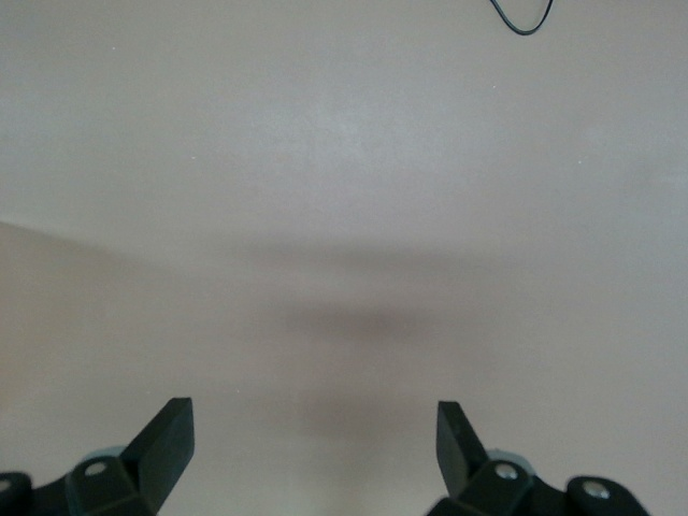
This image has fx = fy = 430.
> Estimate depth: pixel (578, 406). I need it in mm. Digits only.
612
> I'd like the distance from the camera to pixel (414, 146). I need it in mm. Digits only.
547
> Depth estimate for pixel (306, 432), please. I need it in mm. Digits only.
614
